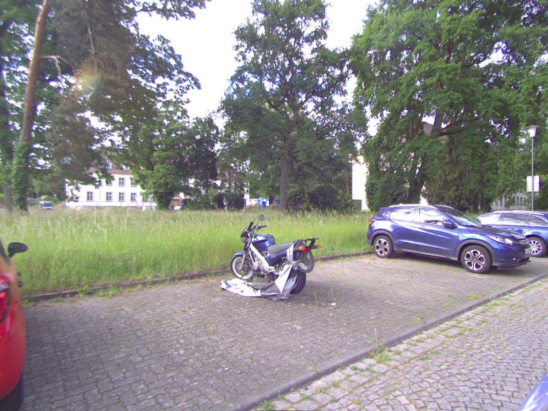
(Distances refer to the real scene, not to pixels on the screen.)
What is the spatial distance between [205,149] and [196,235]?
43.9m

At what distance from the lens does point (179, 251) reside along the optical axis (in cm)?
771

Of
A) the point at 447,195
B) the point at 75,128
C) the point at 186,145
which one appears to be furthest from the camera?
the point at 186,145

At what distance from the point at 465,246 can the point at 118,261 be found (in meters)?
7.93

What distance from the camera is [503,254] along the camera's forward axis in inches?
297

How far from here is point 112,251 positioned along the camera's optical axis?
751 centimetres

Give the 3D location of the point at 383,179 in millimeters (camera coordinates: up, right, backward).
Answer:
(2295, 10114, -31073)

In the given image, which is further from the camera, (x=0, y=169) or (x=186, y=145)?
(x=186, y=145)

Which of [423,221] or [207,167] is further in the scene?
[207,167]

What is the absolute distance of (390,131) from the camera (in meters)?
30.1

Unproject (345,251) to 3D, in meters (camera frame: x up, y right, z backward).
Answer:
(-1.33, 2.19, -10.27)

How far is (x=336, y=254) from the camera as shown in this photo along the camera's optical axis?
9873mm

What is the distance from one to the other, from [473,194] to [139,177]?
45.7 m

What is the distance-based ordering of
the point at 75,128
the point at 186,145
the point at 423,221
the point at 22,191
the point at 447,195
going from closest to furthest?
the point at 423,221, the point at 75,128, the point at 22,191, the point at 447,195, the point at 186,145

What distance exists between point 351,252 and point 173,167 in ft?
134

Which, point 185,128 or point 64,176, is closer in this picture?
point 64,176

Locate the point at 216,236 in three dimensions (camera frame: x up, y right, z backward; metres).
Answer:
(-0.78, -1.48, -8.93)

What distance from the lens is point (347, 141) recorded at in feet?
75.2

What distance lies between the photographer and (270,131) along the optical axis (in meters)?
22.7

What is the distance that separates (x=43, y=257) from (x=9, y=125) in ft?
79.9

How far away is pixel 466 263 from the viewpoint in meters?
8.15

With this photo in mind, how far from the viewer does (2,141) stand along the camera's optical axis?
78.5 feet

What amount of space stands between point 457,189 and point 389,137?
17.2 metres
